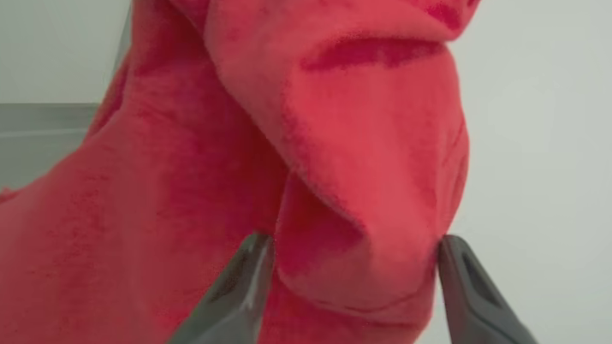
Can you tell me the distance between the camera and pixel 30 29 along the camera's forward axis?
0.73 meters

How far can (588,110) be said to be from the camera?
0.55 metres

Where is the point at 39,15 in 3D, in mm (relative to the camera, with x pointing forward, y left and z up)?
(727, 414, 242)

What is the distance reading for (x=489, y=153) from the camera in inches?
25.11

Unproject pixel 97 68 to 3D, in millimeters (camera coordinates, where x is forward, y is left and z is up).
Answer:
(841, 381, 188)

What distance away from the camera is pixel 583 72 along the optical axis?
548 mm

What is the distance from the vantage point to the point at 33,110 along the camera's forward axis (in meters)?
0.81

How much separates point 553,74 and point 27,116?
2.863 ft

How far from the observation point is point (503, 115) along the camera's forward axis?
0.62 m

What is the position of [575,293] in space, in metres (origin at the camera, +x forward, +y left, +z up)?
(0.564, -0.402, -0.179)

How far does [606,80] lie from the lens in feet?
1.74

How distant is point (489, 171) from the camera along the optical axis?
639 mm

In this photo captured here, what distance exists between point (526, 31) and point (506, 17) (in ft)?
0.12

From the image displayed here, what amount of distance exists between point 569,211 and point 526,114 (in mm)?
158

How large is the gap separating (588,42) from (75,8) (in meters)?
0.79

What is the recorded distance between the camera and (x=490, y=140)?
2.083 feet
